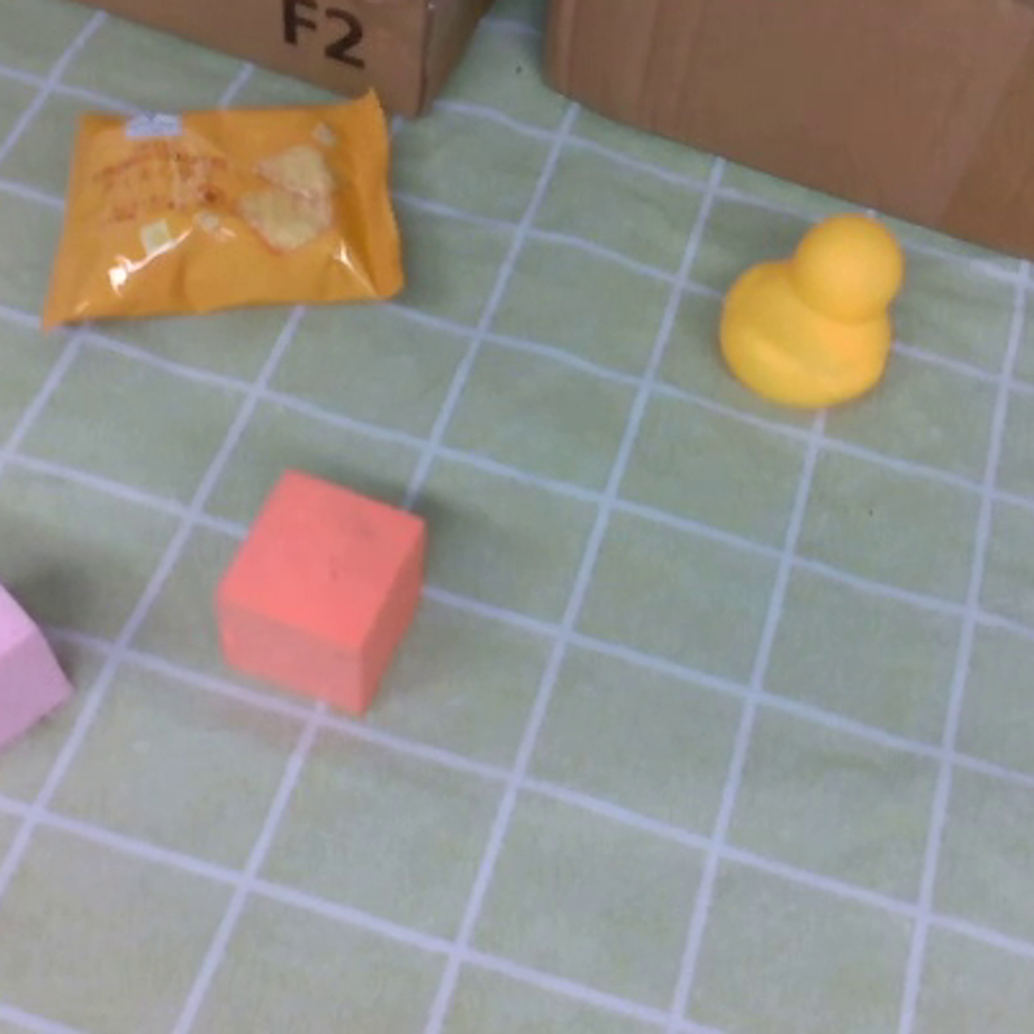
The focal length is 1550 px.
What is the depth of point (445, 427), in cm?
40.6
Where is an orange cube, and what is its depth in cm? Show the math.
Pixel: (322, 586)
Edge pixels: (282, 687), (358, 496)
Span in pixels = √((358 − 282)² + (687 − 496)²) = 206 px
Physical span ≈ 4.7 cm
Depth = focal length × physical span ÷ span in pixels = 1550 × 4.7 ÷ 206 = 35.4 cm
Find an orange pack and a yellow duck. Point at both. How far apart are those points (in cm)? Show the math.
Orange pack: pixel (214, 211), depth ≈ 40.3 cm
Yellow duck: pixel (806, 334), depth ≈ 41.1 cm
Gap in the image plane ≈ 15.8 cm
Depth gap = 41.1 − 40.3 = 0.8 cm
Total distance = √(gap in the image plane² + depth gap²) = √(15.8² + 0.8²) = 15.8 cm
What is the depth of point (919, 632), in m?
0.391
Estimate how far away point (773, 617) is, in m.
0.389
